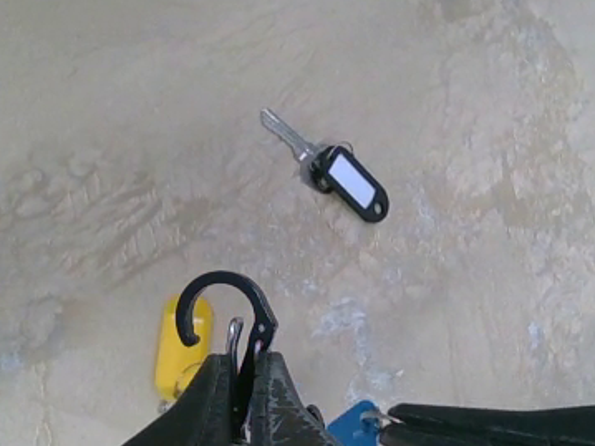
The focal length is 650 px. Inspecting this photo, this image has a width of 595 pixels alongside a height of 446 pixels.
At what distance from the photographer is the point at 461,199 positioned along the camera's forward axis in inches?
14.55

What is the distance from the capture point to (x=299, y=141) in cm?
33.0

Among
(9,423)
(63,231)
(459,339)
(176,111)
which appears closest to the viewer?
(9,423)

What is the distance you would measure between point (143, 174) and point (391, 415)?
16.2cm

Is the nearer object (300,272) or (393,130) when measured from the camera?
(300,272)

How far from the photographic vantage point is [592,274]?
40.2 centimetres

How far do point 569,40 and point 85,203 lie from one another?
0.331 meters

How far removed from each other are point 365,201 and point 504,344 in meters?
0.117

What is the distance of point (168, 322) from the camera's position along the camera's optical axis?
0.282 metres

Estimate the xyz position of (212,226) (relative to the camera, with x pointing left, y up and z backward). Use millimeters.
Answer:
(40, -2, -303)

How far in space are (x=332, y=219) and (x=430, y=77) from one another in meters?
0.111

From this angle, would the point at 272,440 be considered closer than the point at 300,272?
Yes

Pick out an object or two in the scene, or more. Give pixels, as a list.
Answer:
- black keyring (226, 300)

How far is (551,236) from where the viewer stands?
393mm

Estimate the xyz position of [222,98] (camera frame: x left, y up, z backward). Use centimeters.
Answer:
(3.7, 6.0, -31.9)

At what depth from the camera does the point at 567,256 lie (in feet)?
1.300

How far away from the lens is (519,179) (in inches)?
15.40

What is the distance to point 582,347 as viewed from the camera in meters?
0.388
